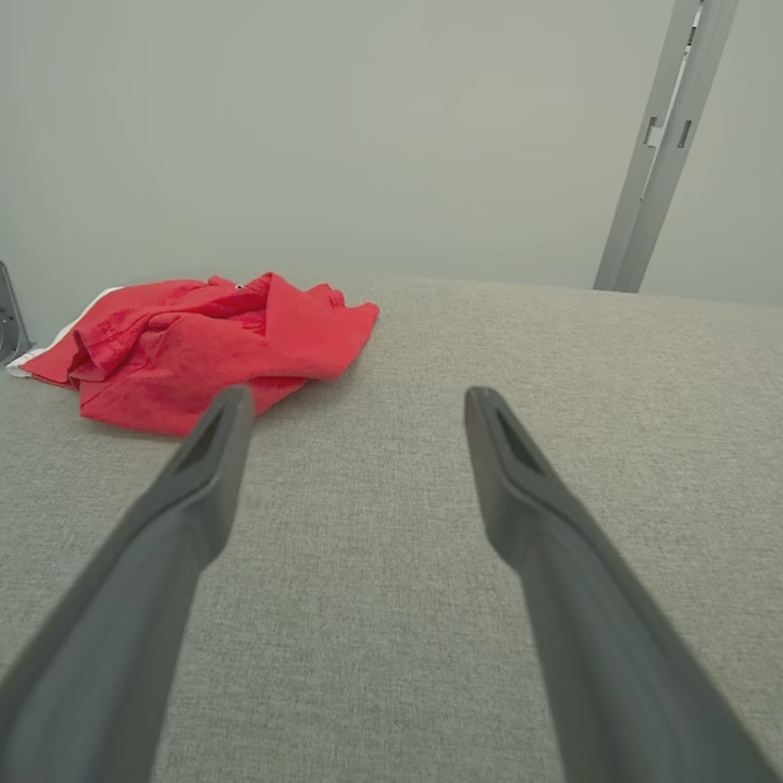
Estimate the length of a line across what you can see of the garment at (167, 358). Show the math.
True size: about 24.0 cm
Opposite edges: (24, 369), (365, 343)
Apparent size = sqrt((365 - 24)^2 + (369 - 343)^2) = 342 px
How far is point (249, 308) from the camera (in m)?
0.34
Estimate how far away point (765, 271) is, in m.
0.79
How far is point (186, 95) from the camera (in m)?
0.73
